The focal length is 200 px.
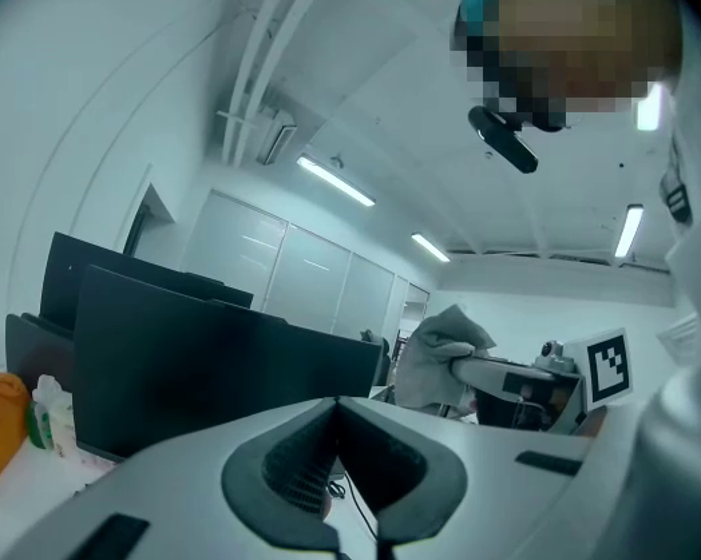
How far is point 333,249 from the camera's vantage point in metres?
3.38

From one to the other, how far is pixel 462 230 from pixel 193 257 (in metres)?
4.49

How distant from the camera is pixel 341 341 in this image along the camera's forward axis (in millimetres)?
358

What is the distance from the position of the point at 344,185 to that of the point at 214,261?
194.0cm

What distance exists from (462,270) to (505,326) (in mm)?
1670

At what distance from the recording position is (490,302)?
4039 millimetres

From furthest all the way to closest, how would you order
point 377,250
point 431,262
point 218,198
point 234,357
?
point 431,262, point 377,250, point 218,198, point 234,357

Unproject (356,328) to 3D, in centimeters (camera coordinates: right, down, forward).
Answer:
(11.6, 88.1, 363.8)

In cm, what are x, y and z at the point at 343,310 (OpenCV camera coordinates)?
(-12.5, 53.1, 346.5)

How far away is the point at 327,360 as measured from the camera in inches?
13.40

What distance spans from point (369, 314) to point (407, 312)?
117.7 centimetres

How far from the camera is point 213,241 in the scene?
230.0 centimetres

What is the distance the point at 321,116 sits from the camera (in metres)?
2.29

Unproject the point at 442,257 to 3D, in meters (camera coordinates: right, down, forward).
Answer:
(1.826, -0.473, 3.916)

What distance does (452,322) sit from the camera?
0.20 metres

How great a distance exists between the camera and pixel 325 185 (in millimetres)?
3298

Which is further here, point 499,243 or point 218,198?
point 499,243

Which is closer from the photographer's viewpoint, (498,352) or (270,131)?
(270,131)

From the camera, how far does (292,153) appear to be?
2.87 metres

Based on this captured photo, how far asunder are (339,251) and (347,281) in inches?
20.70

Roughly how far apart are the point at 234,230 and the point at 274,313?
4.240 ft

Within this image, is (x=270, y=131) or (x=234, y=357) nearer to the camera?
(x=234, y=357)

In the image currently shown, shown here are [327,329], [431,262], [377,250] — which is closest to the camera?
[327,329]
